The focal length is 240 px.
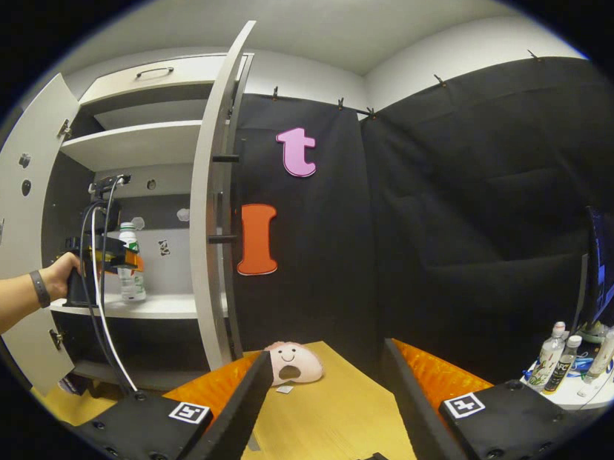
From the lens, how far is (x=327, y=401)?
595mm

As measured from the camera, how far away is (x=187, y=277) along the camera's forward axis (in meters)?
0.725

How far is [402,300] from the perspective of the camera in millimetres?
966

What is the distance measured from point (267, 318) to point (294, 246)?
36.5 centimetres

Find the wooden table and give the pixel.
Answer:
[319,427]

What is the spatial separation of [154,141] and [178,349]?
70.9 centimetres

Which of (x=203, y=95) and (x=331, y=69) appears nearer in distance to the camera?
(x=203, y=95)

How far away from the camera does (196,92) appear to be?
1.633 ft

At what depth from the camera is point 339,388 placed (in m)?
0.670

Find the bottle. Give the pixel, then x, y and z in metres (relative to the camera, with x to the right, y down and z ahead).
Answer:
(129, 272), at (-0.436, 0.104, 0.450)

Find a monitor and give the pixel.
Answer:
[598, 272]

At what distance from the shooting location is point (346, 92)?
176.3 centimetres

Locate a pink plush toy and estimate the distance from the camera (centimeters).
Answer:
[290,362], 68.5 centimeters

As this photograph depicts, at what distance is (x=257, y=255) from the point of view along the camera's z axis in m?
0.903

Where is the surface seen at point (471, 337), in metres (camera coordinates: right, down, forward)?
(0.652, 0.474, 0.679)

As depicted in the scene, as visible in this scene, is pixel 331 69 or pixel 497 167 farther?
pixel 331 69

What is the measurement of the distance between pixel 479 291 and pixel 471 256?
0.158 meters

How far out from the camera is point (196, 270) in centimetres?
19.6

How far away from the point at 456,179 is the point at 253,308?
1007mm

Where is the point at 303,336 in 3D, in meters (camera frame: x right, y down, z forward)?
(-0.021, 0.550, 0.977)

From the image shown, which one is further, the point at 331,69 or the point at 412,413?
the point at 331,69
